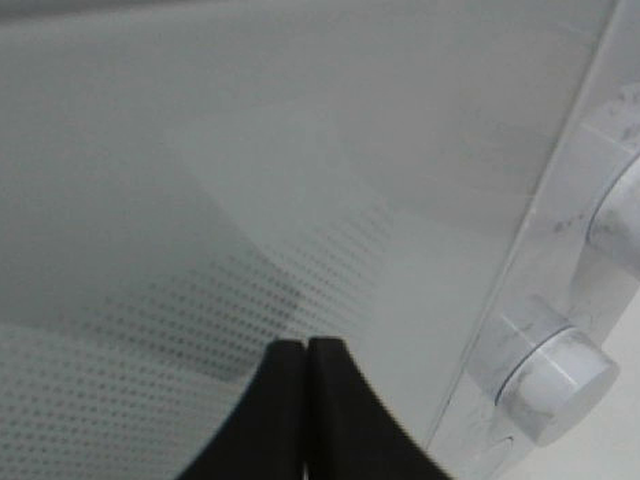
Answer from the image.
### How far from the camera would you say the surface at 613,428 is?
0.36 m or so.

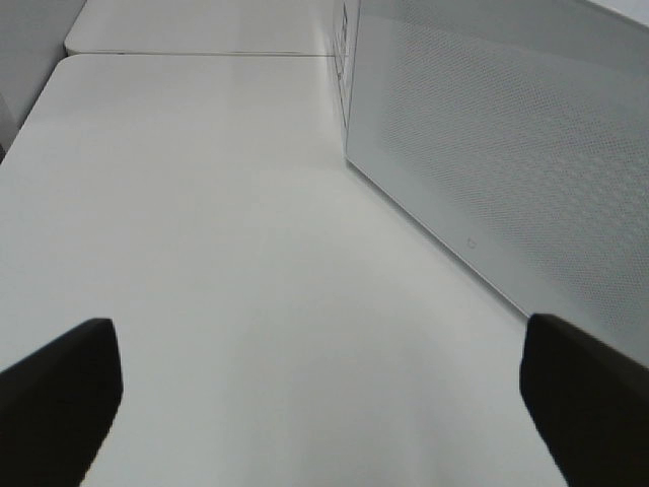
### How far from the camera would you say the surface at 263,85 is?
0.59 m or so.

